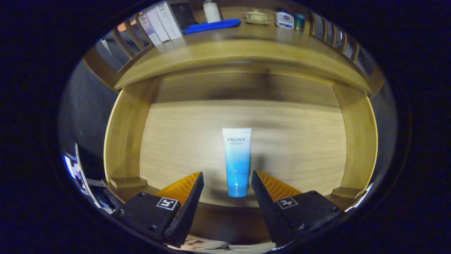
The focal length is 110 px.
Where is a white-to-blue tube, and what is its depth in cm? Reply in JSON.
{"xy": [237, 160], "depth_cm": 17.4}
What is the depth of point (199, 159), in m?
0.190
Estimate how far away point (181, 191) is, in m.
0.090
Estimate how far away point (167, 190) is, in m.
0.085
